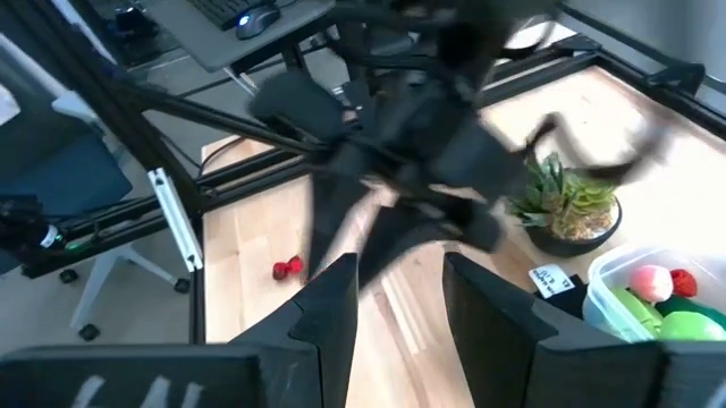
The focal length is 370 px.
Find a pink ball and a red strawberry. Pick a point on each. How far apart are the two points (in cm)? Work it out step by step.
Pink ball: pixel (651, 282), depth ≈ 33.3 cm
Red strawberry: pixel (684, 281), depth ≈ 33.7 cm
Offset across the image ≈ 3.4 cm
Depth offset = 33.7 - 33.3 = 0.4 cm
Distance = √(offset across the image² + depth offset²) = √(3.4² + 0.4²) = 3.4 cm
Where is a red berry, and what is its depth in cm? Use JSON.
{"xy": [280, 271], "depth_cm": 47.5}
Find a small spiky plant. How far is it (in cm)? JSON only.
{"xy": [565, 202], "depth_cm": 37.1}
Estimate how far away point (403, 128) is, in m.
0.203
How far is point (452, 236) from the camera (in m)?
0.246
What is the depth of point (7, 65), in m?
1.265
